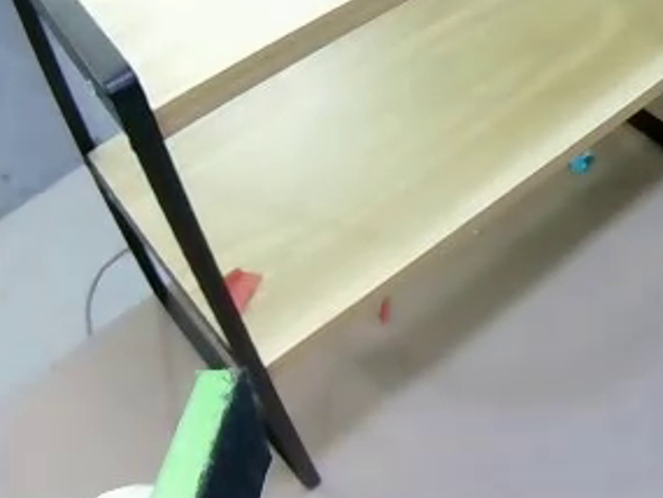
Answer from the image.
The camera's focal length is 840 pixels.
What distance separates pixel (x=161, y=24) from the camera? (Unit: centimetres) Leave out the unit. 30.6
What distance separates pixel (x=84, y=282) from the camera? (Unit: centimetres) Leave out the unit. 149.1
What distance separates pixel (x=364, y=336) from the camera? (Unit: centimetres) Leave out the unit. 61.0
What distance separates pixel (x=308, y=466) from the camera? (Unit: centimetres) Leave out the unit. 53.1
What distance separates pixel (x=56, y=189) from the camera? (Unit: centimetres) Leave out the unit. 165.1
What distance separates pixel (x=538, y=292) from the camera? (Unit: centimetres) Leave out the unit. 60.7
